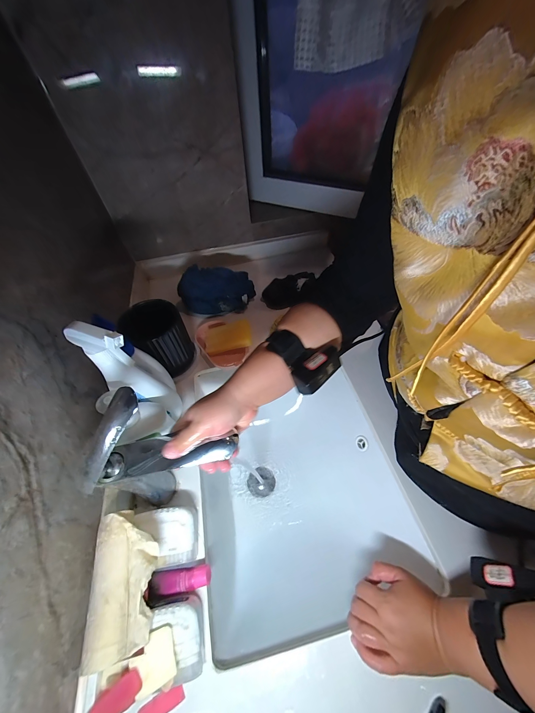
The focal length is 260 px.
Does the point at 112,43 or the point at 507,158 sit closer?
the point at 507,158

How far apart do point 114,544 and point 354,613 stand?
0.32m

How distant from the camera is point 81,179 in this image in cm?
53.5

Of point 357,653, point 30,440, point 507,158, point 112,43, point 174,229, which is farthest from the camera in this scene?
point 174,229

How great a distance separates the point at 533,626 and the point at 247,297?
65.3 centimetres

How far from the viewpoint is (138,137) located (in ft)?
1.81

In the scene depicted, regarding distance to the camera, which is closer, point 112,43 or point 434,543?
point 434,543

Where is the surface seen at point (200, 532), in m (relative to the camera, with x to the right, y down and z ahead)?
(-0.104, 0.275, 0.403)

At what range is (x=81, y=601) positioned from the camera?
0.31 meters

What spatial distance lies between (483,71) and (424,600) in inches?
19.27

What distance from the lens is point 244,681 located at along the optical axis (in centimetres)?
31.2

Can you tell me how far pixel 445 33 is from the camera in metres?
0.14

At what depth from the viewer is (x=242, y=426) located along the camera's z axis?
343mm

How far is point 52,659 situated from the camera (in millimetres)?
259

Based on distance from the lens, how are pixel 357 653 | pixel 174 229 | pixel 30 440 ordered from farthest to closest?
1. pixel 174 229
2. pixel 357 653
3. pixel 30 440

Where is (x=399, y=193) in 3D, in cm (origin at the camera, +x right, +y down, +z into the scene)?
(9.0, -11.2, 17.6)

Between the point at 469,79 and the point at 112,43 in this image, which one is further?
the point at 112,43

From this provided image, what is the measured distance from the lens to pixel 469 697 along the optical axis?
1.014ft

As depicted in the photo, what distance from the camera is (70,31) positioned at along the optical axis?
47.4 cm

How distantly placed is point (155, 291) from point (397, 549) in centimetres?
85.1

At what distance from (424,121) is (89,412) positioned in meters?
0.49

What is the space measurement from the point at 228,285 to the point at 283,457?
1.439 feet

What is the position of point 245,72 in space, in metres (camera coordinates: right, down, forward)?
(-0.048, -0.613, 0.557)
